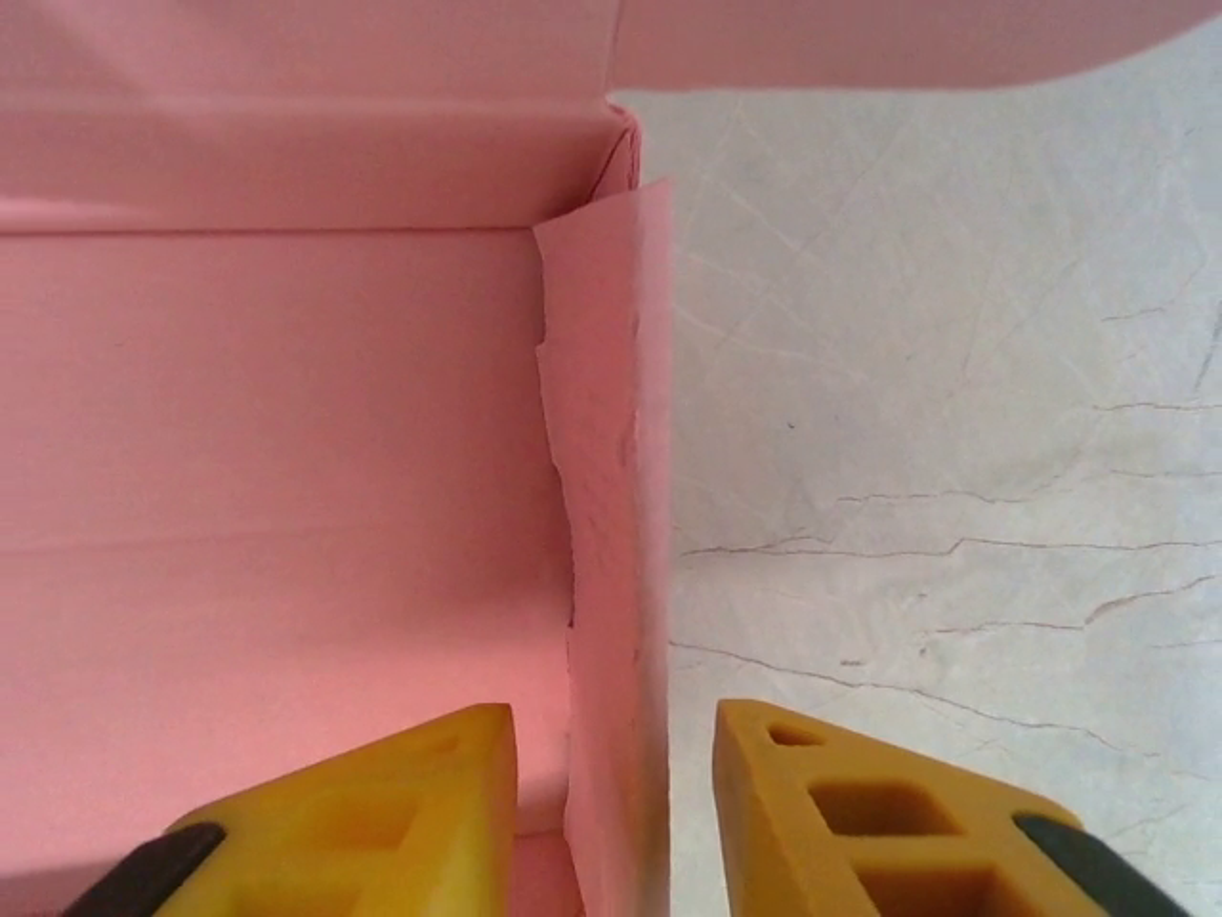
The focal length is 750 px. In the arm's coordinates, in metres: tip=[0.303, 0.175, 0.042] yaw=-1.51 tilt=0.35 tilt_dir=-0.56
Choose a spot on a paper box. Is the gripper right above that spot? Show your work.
Paper box: pixel (287, 440)
Spot straight below the gripper: (614, 744)
Error right in the picture ≈ -0.041 m
Error up in the picture ≈ 0.037 m
Picture right, in the arm's axes = (cos(yaw), sin(yaw)) = (cos(-1.51), sin(-1.51)) = (0.061, -0.998)
Picture up, in the arm's axes = (-sin(yaw), cos(yaw)) = (0.998, 0.061)
Move = error right × picture right + error up × picture up = -0.041 × (0.061, -0.998) + 0.037 × (0.998, 0.061) = (0.034, 0.043) m
Target = tip + move = (0.303, 0.175) + (0.034, 0.043) = (0.337, 0.218) m
Length of the move = √(0.034² + 0.043²) = 0.055 m
Lined up (within 0.02 m)? 0.055 ≥ 0.02, so no
